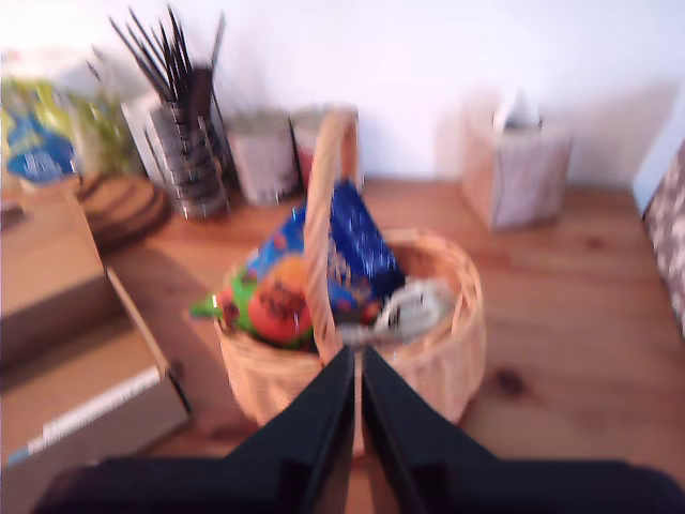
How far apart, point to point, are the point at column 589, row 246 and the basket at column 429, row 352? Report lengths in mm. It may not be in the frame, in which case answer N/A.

365 mm

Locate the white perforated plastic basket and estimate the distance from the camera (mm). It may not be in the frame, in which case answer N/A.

N/A

